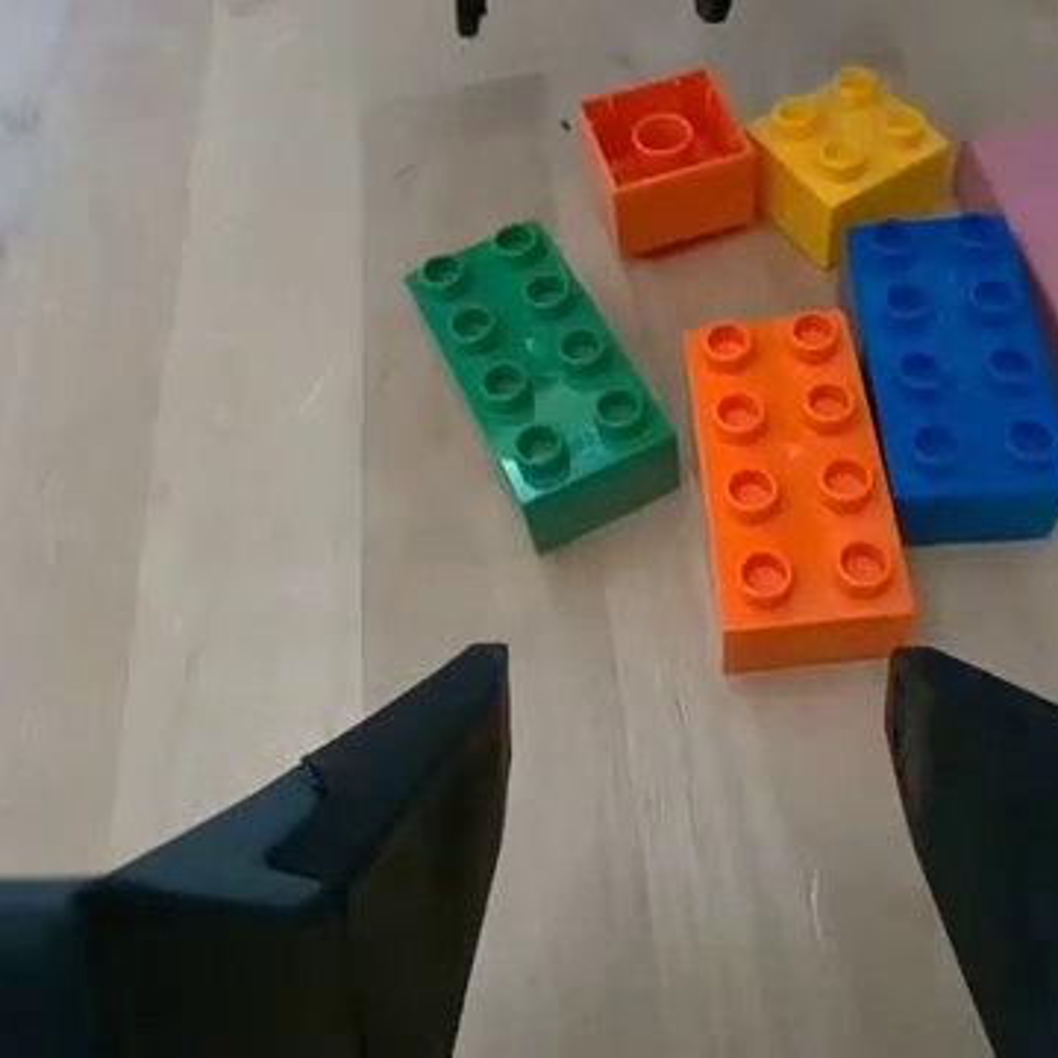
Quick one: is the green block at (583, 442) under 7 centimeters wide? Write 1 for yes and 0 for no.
1
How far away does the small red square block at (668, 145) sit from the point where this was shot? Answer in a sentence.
Measured from the camera, the small red square block at (668, 145) is 21.3 centimeters away.
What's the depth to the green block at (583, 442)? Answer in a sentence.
The z-distance from the camera to the green block at (583, 442) is 17.5 centimeters.
